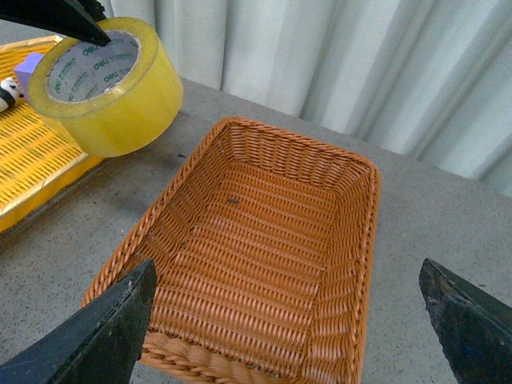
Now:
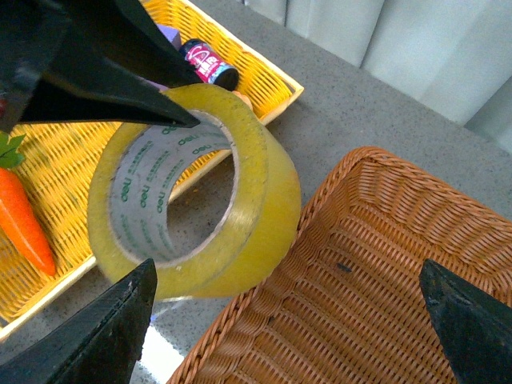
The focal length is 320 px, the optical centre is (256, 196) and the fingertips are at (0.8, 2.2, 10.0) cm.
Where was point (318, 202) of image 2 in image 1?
[202, 148]
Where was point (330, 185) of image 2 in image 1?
[208, 139]
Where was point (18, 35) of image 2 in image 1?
out of view
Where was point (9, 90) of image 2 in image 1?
out of view
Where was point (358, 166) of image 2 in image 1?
[227, 130]
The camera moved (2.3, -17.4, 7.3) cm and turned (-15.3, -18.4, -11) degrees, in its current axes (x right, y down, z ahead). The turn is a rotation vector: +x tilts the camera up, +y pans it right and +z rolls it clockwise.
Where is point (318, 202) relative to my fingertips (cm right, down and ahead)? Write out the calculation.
In image 1: (202, 148)
Lens distortion: small
Corrected for the turn = (202, 148) rotated by (15.3, 18.4, 11) degrees = (325, 54)
Disparity in y = 54 − 202 = -148 px
Pixels from centre = 54 − 196 = -142 px
Depth = (focal length × move down − pixels from centre × move ahead) / disparity = (320 × (-17.4) − (-142) × 7.3) / (-148) = (-5568 − (-1036.6)) / (-148) = -4531.4 / (-148) = 30.6 cm
Right of the camera = (x − centre x) × depth / focal length = (318 − 256) × 30.6 / 320 = 5.9 cm
Down from the camera = (y − centre y) × depth / focal length = (202 − 196) × 30.6 / 320 = 0.6 cm
From the fingertips = (right, down, depth) − fingertips = (5.9, 0.6, 30.6) − (0.8, 2.2, 10.0) = (5.1, -1.6, 20.6) cm
Between the fingers? no
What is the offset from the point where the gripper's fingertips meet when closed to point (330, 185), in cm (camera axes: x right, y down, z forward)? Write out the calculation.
In image 1: (208, 139)
Lens distortion: small
Corrected for the turn = (208, 139) rotated by (15.3, 18.4, 11) degrees = (334, 44)
Disparity in y = 44 − 185 = -141 px
Pixels from centre = 44 − 196 = -152 px
Depth = (focal length × move down − pixels from centre × move ahead) / disparity = (320 × (-17.4) − (-152) × 7.3) / (-141) = (-5568 − (-1109.6)) / (-141) = -4458.4 / (-141) = 31.6 cm
Right of the camera = (x − centre x) × depth / focal length = (330 − 256) × 31.6 / 320 = 7.3 cm
Down from the camera = (y − centre y) × depth / focal length = (185 − 196) × 31.6 / 320 = -1.1 cm
From the fingertips = (right, down, depth) − fingertips = (7.3, -1.1, 31.6) − (0.8, 2.2, 10.0) = (6.5, -3.3, 21.6) cm
Between the fingers? no
